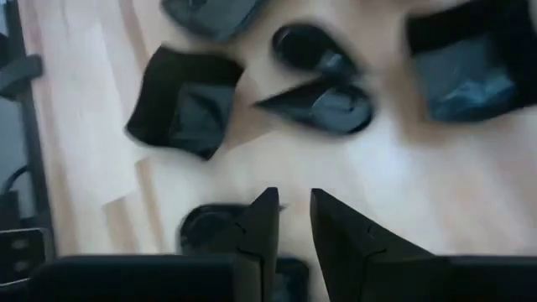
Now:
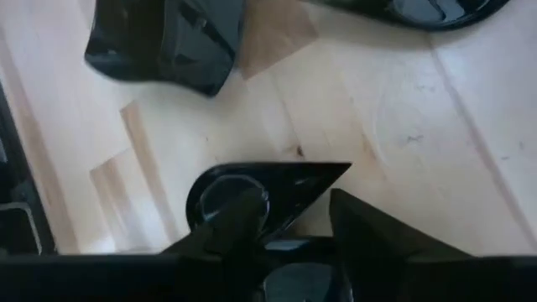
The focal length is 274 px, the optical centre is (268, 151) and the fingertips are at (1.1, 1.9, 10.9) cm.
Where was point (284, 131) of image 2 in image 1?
[248, 185]
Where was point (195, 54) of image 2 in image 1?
[198, 133]
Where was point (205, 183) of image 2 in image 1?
[194, 216]
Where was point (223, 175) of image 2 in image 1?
[208, 212]
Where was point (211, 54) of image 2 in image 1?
[209, 133]
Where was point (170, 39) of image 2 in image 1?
[182, 122]
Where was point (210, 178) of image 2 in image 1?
[198, 213]
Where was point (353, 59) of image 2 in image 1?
[293, 145]
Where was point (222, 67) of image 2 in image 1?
[215, 142]
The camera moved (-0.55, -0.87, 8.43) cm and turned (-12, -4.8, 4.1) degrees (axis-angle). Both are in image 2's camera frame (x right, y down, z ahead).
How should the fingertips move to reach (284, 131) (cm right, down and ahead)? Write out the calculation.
In image 1: (248, 185)
Lens distortion: small
Without the rotation = (248, 185) rotated by (12, 4.8, -4.1) degrees = (272, 128)
Disparity in x = 272 - 284 = -12 px
Pixels from centre = 272 - 268 = 4 px
Depth = (focal length * move right - pixels from centre * move ahead) / disparity = (274 * (-0.55) - 4 * 8.43) / (-12) = (-150.7 - 33.72) / (-12) = -184.42 / (-12) = 15.4 cm
Right of the camera = (x - centre x) * depth / focal length = (284 - 268) * 15.4 / 274 = 0.9 cm
Down from the camera = (y - centre y) * depth / focal length = (131 - 151) * 15.4 / 274 = -1.1 cm
Offset = (right, down, depth) - fingertips = (0.9, -1.1, 15.4) - (1.1, 1.9, 10.9) = (-0.2, -3.0, 4.5) cm
Between the fingers? no
